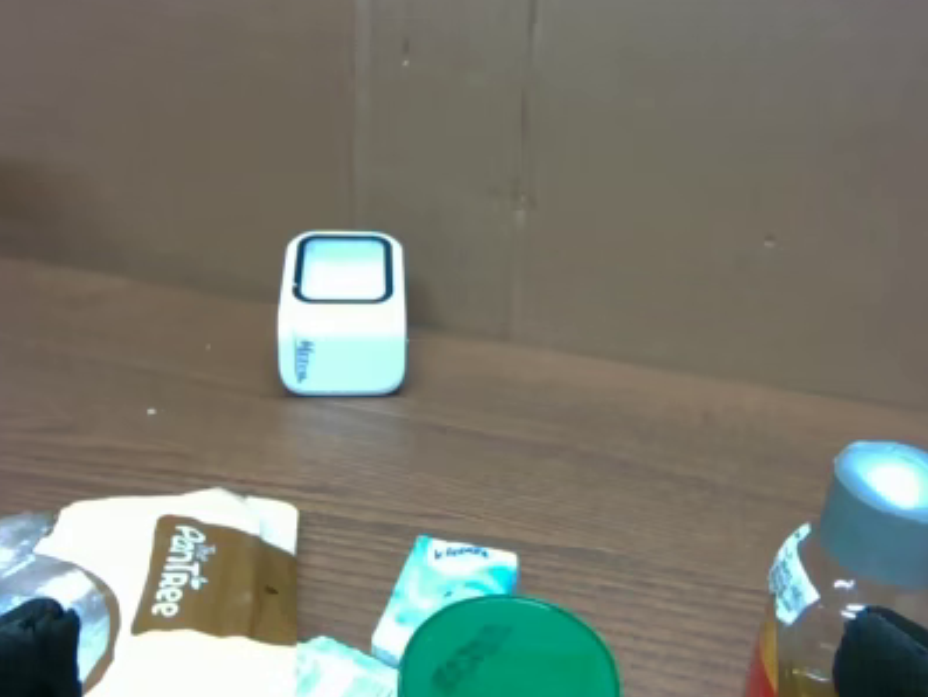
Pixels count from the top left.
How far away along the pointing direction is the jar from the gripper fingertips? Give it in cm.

Roughly 8.6 cm.

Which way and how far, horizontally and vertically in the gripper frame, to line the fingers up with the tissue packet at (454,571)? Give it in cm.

It's 1.1 cm to the left and 15.6 cm down in the gripper's frame.

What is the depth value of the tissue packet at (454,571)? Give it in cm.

I'd estimate 34.3 cm.

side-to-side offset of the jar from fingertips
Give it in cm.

Approximately 0.9 cm to the right.

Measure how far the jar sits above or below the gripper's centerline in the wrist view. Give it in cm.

Moving 10.2 cm down aligns it.

